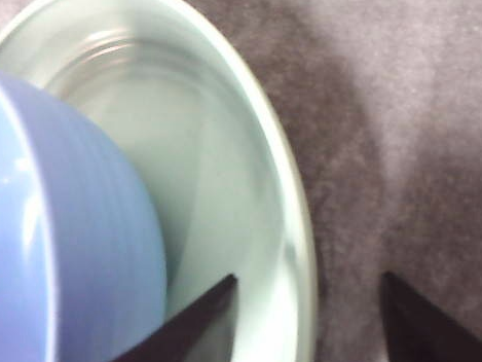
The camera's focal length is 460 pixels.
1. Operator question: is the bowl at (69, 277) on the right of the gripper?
No
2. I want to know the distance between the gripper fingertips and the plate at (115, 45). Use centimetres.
12.1
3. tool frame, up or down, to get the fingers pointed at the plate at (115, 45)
up
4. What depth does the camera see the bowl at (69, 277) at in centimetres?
10.0
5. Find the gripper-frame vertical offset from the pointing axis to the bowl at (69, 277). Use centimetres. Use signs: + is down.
-1.6
